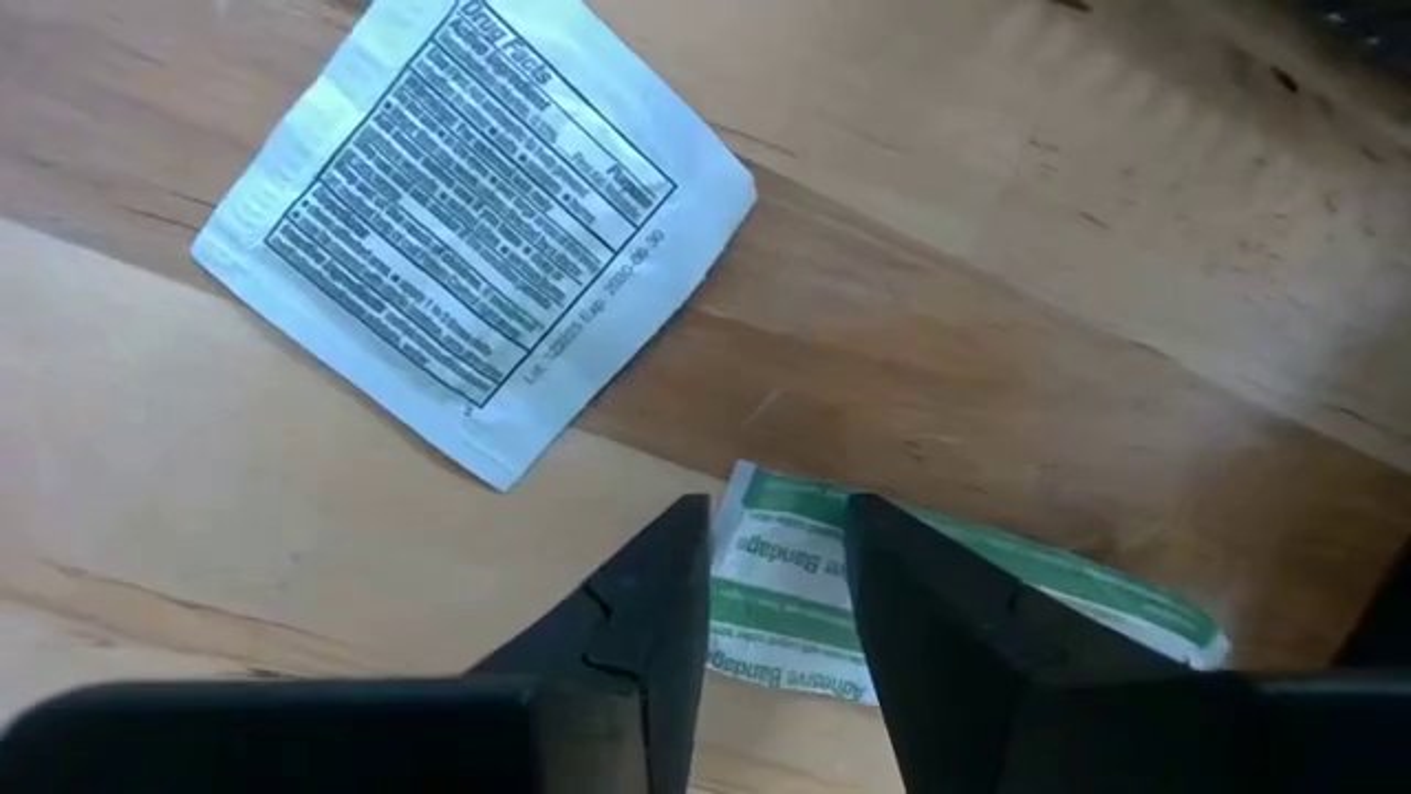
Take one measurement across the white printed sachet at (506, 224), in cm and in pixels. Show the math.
True span ~ 5.6 cm
Edge pixels: (318, 79), (651, 337)
Span in pixels = sqrt((651 - 318)**2 + (337 - 79)**2) = 421 px
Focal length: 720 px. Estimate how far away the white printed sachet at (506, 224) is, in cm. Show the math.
Distance = focal length * true span / span in pixels = 720 * 5.6 / 421 = 9.6 cm
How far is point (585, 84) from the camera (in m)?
0.098
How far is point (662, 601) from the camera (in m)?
0.071
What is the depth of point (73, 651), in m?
0.111
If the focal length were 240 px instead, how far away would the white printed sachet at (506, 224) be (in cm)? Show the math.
Distance = focal length * true span / span in pixels = 240 * 5.6 / 421 = 3.2 cm
